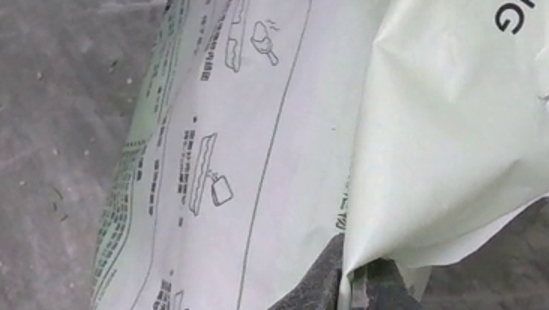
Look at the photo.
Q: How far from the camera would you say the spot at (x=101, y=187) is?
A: 14.3 inches
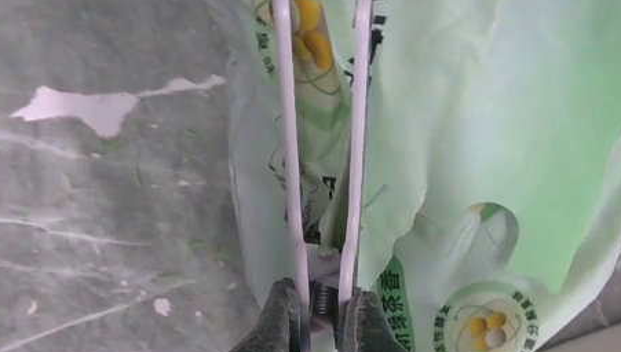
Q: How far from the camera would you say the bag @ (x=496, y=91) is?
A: 6.8 inches
